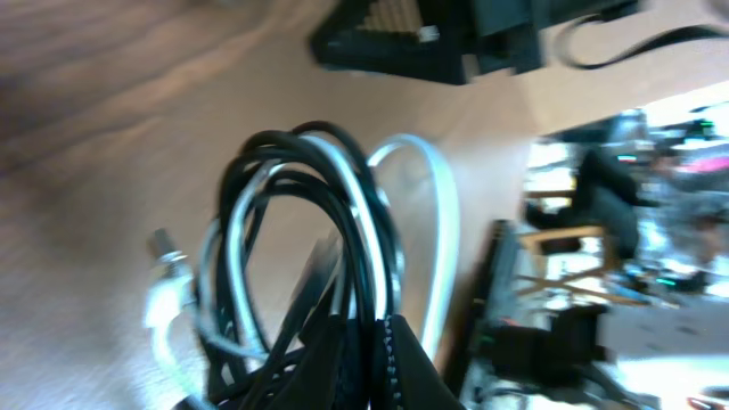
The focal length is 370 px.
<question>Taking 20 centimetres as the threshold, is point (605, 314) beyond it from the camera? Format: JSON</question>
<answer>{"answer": true}</answer>
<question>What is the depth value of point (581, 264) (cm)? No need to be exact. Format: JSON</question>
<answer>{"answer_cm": 184}</answer>
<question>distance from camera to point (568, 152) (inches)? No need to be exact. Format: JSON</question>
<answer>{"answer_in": 104}</answer>
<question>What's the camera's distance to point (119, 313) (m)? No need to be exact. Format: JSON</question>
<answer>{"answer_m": 0.21}</answer>
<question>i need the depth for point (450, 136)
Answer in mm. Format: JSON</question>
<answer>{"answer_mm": 515}</answer>
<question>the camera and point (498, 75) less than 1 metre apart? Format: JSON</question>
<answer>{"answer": true}</answer>
